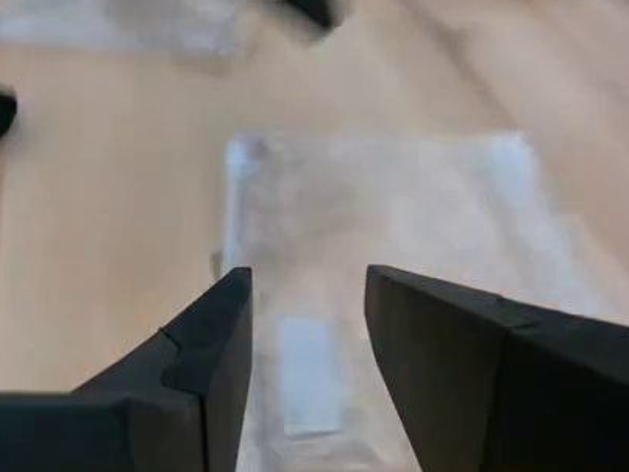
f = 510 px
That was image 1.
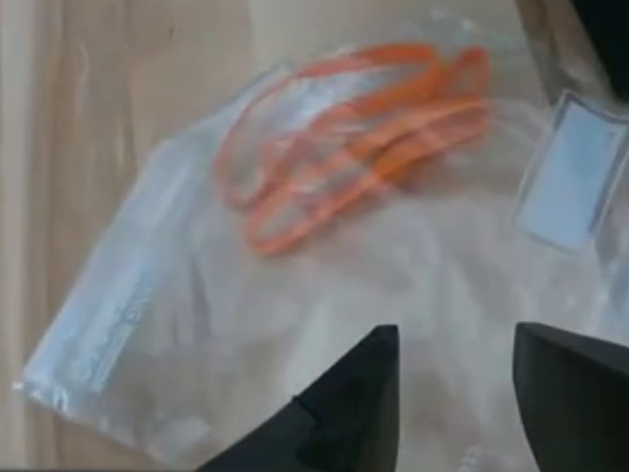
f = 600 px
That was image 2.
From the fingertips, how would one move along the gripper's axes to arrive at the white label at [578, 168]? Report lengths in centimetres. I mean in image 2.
right: 4.4 centimetres, up: 1.3 centimetres, forward: 8.6 centimetres

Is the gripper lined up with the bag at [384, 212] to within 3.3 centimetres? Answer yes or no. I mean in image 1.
no

